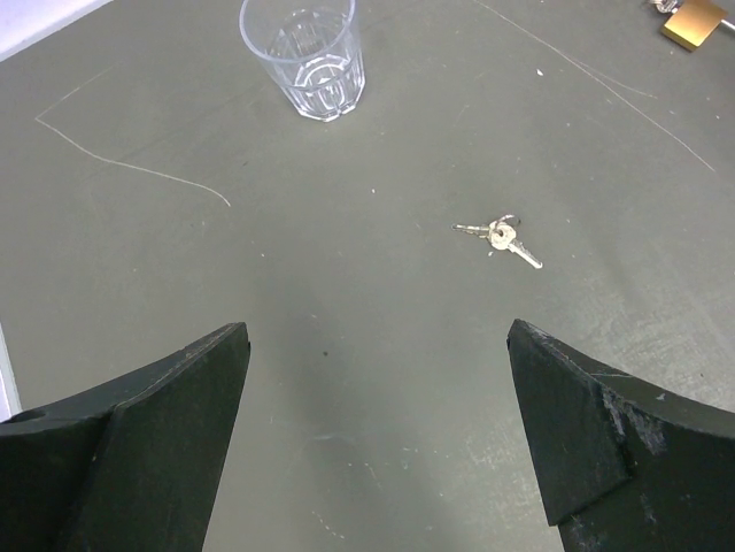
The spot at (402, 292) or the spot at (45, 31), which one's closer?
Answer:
The spot at (402, 292).
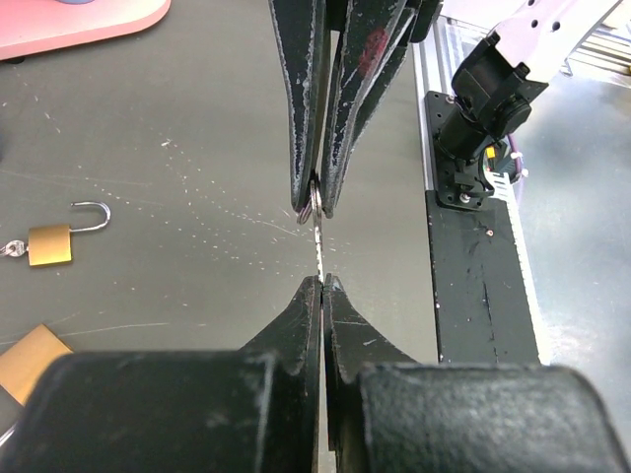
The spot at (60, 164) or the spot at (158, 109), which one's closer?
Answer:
The spot at (60, 164).
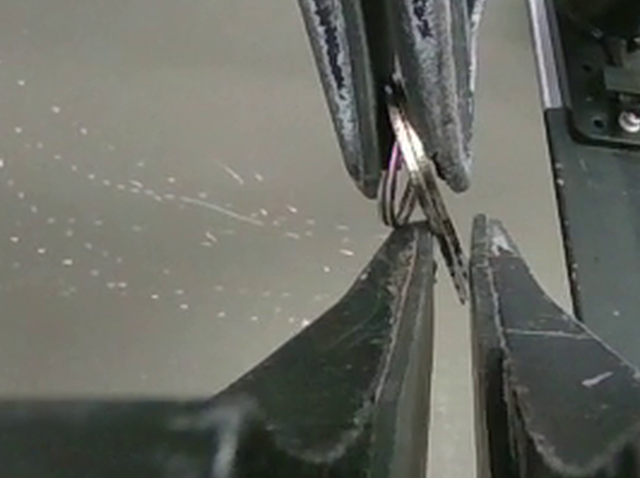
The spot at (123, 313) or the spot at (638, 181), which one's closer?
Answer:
The spot at (123, 313).
